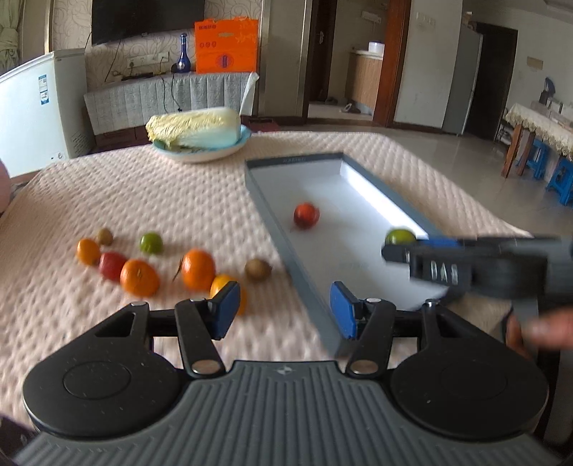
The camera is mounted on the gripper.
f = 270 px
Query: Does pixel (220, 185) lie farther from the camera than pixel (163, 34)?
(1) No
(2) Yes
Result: 1
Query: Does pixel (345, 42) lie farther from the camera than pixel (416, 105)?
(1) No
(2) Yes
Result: 2
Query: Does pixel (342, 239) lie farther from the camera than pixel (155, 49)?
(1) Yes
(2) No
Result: 2
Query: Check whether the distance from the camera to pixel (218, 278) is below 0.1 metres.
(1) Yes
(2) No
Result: 2
